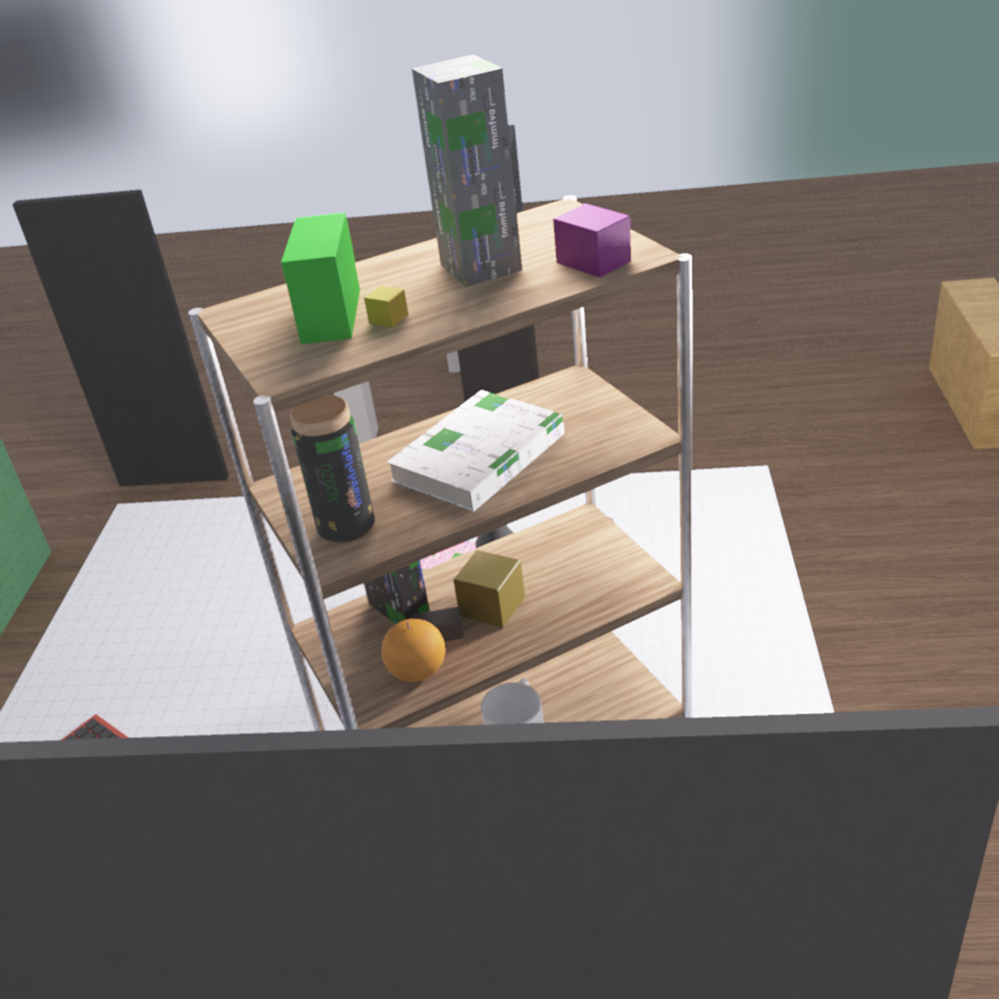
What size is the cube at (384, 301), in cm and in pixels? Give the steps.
True size ≈ 4.2 cm
Opposite edges: (382, 285), (389, 327)
Size in the image = sqrt((389 - 382)^2 + (327 - 285)^2) = 43 px
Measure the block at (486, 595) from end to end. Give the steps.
True size ≈ 8.7 cm
Opposite edges: (480, 622), (497, 555)
Size in the image = sqrt((497 - 480)^2 + (622 - 555)^2) = 69 px
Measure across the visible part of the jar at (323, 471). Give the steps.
True size ≈ 6.2 cm
Opposite edges: (303, 477), (361, 462)
Size in the image = sqrt((361 - 303)^2 + (477 - 462)^2) = 60 px
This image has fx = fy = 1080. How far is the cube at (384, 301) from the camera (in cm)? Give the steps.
Distance from the camera = focal length * true size / size in the image = 1080 * 4.2 / 43 = 105.5 cm
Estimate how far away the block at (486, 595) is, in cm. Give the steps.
Distance from the camera = focal length * true size / size in the image = 1080 * 8.7 / 69 = 136.2 cm
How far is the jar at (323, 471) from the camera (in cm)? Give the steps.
Distance from the camera = focal length * true size / size in the image = 1080 * 6.2 / 60 = 111.6 cm
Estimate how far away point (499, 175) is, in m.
1.074
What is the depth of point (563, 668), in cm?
160.8
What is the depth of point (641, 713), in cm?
152.1
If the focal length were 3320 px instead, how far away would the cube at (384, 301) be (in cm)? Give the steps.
Distance from the camera = focal length * true size / size in the image = 3320 * 4.2 / 43 = 324.3 cm
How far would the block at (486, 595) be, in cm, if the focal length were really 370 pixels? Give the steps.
Distance from the camera = focal length * true size / size in the image = 370 * 8.7 / 69 = 46.7 cm
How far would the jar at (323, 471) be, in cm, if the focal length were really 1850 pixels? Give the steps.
Distance from the camera = focal length * true size / size in the image = 1850 * 6.2 / 60 = 191.2 cm
